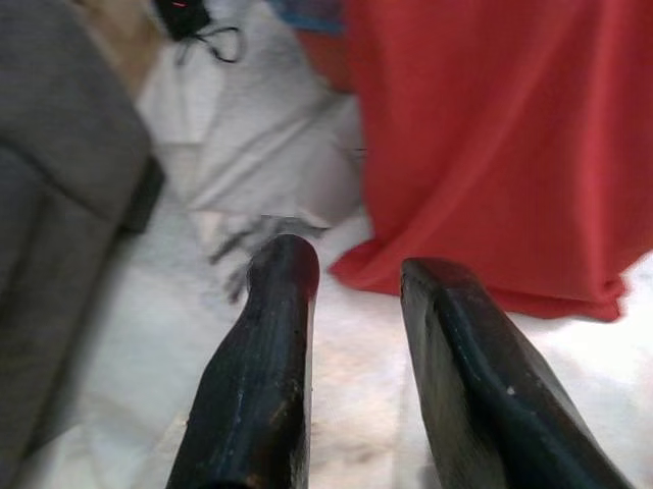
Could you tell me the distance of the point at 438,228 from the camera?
1.315 ft

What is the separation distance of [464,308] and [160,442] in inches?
25.73

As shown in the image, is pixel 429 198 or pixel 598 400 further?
pixel 598 400

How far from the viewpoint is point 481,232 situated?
0.397 metres

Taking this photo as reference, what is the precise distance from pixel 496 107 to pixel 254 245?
0.459 metres

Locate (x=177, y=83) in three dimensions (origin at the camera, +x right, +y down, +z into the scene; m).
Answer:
(-0.310, -0.329, 0.842)

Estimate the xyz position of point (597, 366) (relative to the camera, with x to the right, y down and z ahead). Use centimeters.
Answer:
(32.9, 15.0, 50.4)

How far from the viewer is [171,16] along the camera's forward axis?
0.861 m

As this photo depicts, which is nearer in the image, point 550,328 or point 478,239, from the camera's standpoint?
point 478,239

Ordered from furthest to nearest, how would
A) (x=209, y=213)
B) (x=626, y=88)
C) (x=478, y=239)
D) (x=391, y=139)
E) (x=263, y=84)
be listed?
(x=263, y=84), (x=209, y=213), (x=478, y=239), (x=391, y=139), (x=626, y=88)

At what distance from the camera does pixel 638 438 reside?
0.469m

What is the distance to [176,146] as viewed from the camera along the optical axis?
2.574ft

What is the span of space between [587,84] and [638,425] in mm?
425

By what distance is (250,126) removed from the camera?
0.766 metres

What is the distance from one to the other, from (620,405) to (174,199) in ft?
2.372

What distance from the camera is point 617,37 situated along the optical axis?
0.238 meters

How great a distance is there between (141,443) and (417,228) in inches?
20.34

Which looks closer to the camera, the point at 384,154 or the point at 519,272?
the point at 384,154

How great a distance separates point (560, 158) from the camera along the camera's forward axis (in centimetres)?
30.2

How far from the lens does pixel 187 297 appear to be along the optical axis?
0.659 m

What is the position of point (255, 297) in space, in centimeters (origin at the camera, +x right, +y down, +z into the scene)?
(-1.3, 1.0, 7.4)

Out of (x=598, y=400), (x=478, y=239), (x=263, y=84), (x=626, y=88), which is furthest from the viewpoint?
(x=263, y=84)

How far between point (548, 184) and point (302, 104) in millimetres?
536
